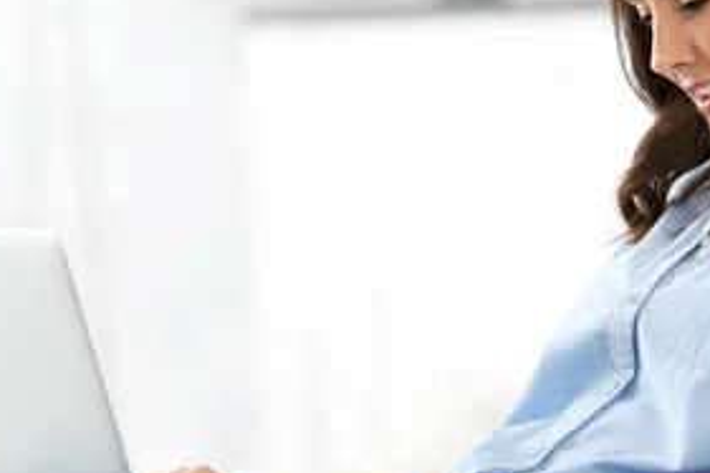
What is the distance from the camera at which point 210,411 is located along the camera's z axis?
7446 millimetres

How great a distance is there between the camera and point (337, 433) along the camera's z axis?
641 centimetres

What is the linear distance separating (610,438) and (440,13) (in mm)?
3114

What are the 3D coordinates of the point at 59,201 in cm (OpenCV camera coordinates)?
(-53, -6, 744)

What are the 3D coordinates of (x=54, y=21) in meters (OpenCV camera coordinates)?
(-0.54, -0.39, 7.42)

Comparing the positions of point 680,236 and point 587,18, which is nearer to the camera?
point 680,236

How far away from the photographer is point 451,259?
246 inches

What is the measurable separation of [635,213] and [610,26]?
7.89 feet

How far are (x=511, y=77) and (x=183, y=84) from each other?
136 cm

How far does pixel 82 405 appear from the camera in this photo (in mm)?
2742

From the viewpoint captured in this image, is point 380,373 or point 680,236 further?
point 380,373

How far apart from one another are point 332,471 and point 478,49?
174 centimetres

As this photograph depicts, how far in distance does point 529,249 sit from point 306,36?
1.87 feet

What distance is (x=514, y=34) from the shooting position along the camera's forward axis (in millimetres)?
6153

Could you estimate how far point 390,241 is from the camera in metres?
6.34

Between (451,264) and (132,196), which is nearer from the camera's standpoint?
(451,264)

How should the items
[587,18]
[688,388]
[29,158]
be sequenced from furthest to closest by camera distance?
[29,158] > [587,18] > [688,388]

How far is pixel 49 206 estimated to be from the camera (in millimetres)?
7431

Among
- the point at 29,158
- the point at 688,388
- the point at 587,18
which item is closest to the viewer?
the point at 688,388

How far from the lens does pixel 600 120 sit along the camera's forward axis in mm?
6014

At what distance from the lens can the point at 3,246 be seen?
8.95 feet

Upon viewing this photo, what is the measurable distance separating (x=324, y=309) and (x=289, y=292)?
0.07 m

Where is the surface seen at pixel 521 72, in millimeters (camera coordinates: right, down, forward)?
(248, -245, 6149)
